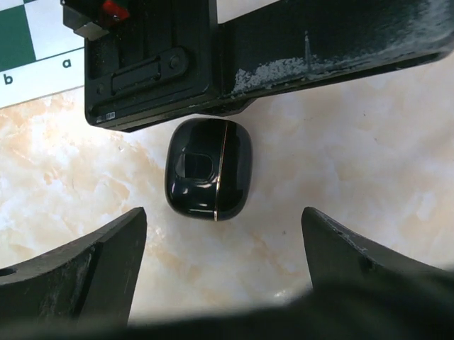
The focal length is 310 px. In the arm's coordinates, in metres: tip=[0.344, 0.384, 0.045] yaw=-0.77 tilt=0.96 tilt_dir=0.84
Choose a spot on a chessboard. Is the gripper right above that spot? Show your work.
Chessboard: at (7, 56)
Spot straight below the gripper: (224, 213)
Gap right in the image ≈ -0.134 m
Gap up in the image ≈ 0.093 m
Image right, in the arm's axes = (cos(yaw), sin(yaw)) = (cos(-0.77), sin(-0.77)) = (0.718, -0.696)
Image up, in the arm's axes = (-sin(yaw), cos(yaw)) = (0.696, 0.718)
Move = gap right · image right + gap up · image up = -0.134 · (0.718, -0.696) + 0.093 · (0.696, 0.718) = (-0.031, 0.160) m
Goal = tip + move = (0.344, 0.384) + (-0.031, 0.160) = (0.313, 0.544) m
Distance to move = √((-0.031)² + 0.160²) = 0.163 m
Lined up (within 0.02 m)? 0.163 ≥ 0.02, so no
